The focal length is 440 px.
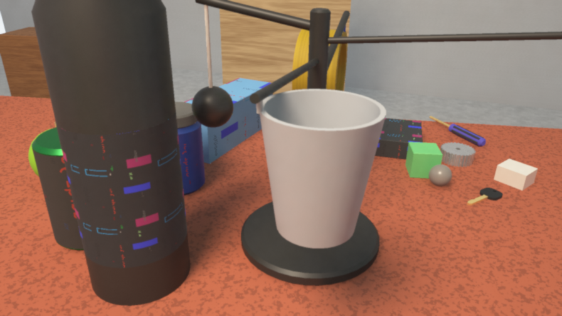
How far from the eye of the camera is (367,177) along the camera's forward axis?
24.9 centimetres

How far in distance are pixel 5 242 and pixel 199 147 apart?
22.1 centimetres

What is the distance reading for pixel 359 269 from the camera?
0.401m

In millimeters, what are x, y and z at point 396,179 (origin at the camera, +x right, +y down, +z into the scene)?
(152, 28, 582)

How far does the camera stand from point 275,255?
41.2cm

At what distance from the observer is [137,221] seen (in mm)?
339

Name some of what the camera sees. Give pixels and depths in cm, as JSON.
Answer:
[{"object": "gear", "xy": [457, 154], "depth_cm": 61.1}, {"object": "ball", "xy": [212, 106], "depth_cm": 40.5}, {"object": "screwdriver", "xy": [463, 133], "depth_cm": 70.0}, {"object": "cup", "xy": [319, 161], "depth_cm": 22.5}]

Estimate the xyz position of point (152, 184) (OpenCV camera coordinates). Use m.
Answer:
(-0.098, 0.020, 0.334)

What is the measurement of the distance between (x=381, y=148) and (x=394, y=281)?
0.885 feet

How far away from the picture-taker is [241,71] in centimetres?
214.8

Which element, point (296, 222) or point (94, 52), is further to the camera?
point (94, 52)

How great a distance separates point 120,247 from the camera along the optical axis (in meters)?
0.345

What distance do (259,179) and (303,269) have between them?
0.203 meters

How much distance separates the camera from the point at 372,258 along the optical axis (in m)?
0.414

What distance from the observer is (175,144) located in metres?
0.349

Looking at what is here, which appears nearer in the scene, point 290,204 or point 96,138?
point 290,204

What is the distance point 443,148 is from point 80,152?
49.0 cm

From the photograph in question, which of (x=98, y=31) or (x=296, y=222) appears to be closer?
(x=296, y=222)
